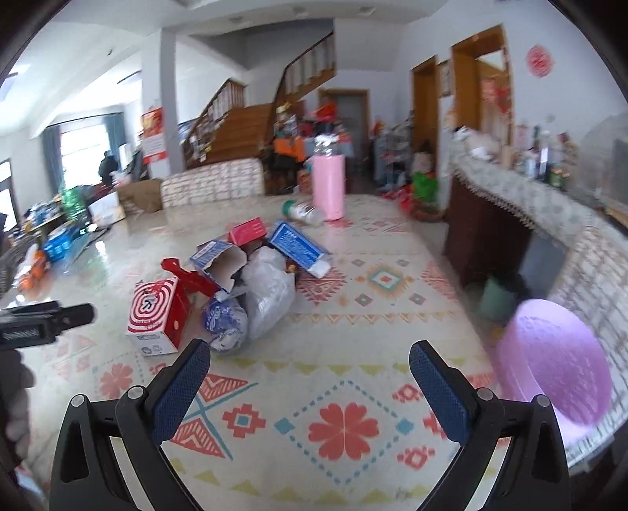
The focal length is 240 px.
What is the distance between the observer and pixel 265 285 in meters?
0.223

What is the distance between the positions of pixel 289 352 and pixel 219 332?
0.072 m

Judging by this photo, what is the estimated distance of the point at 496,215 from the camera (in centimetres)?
108.8

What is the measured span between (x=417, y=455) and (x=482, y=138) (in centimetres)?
180.8

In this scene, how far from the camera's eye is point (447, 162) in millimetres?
1401

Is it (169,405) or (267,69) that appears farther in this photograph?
(267,69)

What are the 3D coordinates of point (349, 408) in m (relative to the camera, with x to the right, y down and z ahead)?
(0.033, 0.115, 0.177)

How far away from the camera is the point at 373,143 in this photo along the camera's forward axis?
3.845 meters

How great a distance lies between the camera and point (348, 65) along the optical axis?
3426mm

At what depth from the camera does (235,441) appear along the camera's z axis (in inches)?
5.98

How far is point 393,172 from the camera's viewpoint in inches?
138.75

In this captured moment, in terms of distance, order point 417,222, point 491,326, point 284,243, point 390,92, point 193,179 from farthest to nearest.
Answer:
point 390,92 → point 417,222 → point 491,326 → point 193,179 → point 284,243

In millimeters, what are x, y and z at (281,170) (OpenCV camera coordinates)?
(-323, -1169, 2607)

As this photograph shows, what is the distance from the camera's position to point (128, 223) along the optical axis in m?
0.710

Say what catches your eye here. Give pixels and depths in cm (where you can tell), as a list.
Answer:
- desk [353,393]: 18.9 cm
- table [393,314]: 26.9 cm
- tall pink bottle [329,186]: 48.5 cm
- purple basket [557,361]

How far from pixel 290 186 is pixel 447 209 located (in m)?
1.917

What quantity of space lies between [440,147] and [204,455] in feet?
10.784

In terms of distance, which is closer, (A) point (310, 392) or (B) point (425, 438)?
(B) point (425, 438)
